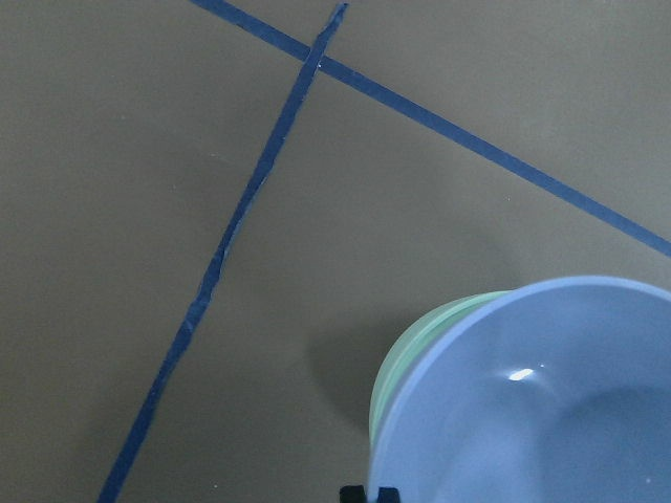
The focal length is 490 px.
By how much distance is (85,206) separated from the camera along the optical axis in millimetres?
281

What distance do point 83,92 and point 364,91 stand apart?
0.541ft

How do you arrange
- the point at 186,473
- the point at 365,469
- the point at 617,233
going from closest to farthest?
the point at 186,473 → the point at 365,469 → the point at 617,233

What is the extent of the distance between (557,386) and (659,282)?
0.17 metres

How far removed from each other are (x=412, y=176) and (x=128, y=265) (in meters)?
0.18

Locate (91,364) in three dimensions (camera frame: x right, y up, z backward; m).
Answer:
(-0.143, -0.065, -0.284)

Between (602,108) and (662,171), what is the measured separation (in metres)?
0.06

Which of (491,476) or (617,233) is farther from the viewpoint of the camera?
(617,233)

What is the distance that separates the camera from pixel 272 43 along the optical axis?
295 millimetres

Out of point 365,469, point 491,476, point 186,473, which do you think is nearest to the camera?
point 491,476

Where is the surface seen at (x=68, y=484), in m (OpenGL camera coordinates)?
(-0.157, -0.136, -0.286)

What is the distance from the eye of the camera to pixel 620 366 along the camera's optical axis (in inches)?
8.51

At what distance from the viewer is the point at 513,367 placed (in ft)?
0.81

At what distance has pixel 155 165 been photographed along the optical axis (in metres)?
0.29

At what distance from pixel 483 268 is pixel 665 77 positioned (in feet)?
0.62

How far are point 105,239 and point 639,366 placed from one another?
28.2cm

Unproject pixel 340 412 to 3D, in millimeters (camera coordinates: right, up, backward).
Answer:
(3, -101, -310)

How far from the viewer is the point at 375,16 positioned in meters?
0.30

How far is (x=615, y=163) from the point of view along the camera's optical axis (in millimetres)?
336

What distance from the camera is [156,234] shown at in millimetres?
288

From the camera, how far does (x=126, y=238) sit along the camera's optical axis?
0.936 feet

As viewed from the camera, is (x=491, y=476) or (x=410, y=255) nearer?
(x=491, y=476)

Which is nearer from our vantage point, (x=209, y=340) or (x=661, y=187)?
(x=209, y=340)
